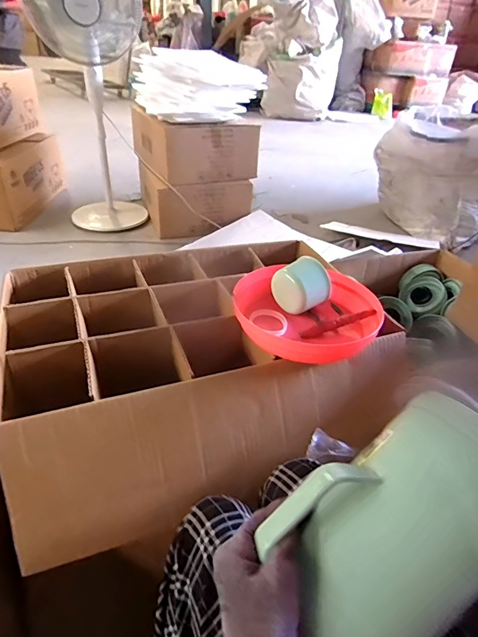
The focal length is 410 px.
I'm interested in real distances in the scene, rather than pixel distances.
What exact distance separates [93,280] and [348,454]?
1.833 ft

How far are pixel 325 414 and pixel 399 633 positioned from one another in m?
0.337

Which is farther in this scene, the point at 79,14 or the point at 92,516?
the point at 79,14

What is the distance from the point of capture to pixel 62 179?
2526mm

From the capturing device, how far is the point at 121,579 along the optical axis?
27.67 inches

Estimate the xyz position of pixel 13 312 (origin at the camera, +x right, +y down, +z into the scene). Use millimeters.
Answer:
(-356, -10, 648)

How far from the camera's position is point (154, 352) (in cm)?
63.6

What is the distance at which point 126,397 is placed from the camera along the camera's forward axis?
51.5 cm

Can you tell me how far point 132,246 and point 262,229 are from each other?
69.1 centimetres

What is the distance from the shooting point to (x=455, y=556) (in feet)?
1.024

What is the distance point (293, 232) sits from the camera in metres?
2.189

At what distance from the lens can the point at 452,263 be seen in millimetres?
1391

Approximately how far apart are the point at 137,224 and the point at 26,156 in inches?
25.60

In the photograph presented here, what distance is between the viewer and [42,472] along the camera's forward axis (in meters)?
0.475

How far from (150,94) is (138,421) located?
6.562 ft

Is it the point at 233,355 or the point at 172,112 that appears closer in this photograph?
the point at 233,355

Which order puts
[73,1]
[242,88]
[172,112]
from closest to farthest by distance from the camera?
[73,1] < [172,112] < [242,88]

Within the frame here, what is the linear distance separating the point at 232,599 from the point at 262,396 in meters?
0.299

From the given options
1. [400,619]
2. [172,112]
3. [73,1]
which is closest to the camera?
[400,619]

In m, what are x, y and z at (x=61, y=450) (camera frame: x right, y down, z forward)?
(-0.209, 0.155, 0.483)

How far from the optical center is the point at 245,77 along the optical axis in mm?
2061

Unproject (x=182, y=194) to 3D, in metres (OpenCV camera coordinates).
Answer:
(-0.278, -0.619, 2.043)
